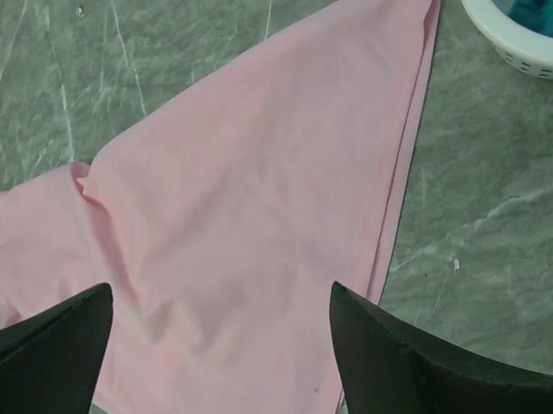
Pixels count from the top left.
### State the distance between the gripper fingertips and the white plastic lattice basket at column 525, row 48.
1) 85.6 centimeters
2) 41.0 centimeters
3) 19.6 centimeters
3

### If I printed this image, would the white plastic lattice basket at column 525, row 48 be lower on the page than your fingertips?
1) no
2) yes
1

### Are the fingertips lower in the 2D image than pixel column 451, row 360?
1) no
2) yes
1

